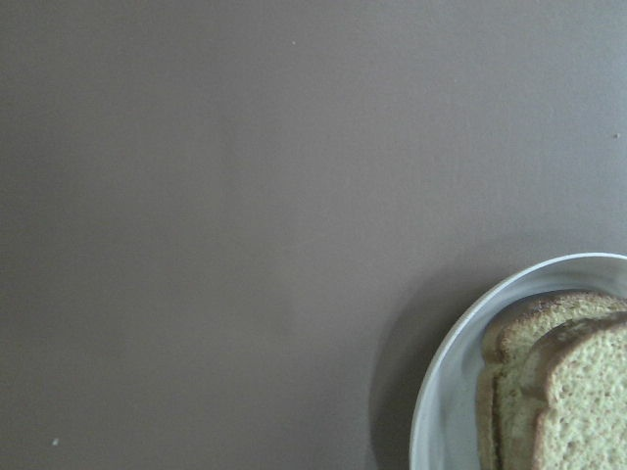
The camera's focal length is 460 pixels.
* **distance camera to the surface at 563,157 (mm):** 254
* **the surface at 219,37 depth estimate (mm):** 218
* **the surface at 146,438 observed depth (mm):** 213
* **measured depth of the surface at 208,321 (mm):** 218
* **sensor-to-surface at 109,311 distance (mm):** 209
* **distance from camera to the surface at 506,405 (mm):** 212
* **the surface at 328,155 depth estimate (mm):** 229
